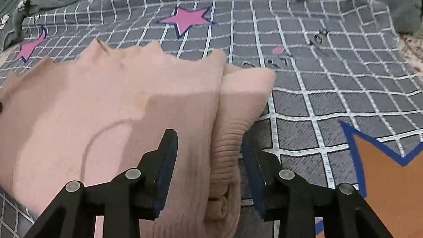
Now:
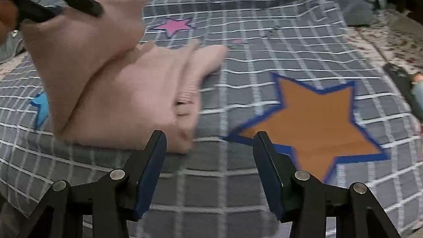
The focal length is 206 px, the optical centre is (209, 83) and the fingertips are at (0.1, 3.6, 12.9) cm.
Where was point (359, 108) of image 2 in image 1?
out of view
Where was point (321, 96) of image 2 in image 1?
[404, 169]
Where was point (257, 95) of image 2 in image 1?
[330, 172]
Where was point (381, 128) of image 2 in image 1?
out of view
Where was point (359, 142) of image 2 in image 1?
out of view
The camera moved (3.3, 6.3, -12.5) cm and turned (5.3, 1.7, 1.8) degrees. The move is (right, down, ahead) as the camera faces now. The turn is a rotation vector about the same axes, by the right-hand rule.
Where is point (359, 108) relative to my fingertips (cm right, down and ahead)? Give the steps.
In image 1: out of view, so can't triangulate
Estimated depth ≈ 20.8 cm
Right of the camera ≈ 18.9 cm
Down from the camera ≈ 3.2 cm
From the fingertips = (right, down, depth) - fingertips = (18.9, 3.2, 20.8) - (0.1, 3.6, 12.9) = (18.8, -0.4, 7.9) cm
Between the fingers? no
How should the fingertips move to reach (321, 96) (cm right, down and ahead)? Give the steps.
In image 1: (404, 169)
Lens distortion: too large to triangulate
Estimated depth ≈ 23.0 cm
Right of the camera ≈ 14.0 cm
Down from the camera ≈ 1.7 cm
From the fingertips = (right, down, depth) - fingertips = (14.0, 1.7, 23.0) - (0.1, 3.6, 12.9) = (13.9, -1.9, 10.1) cm
Between the fingers? no
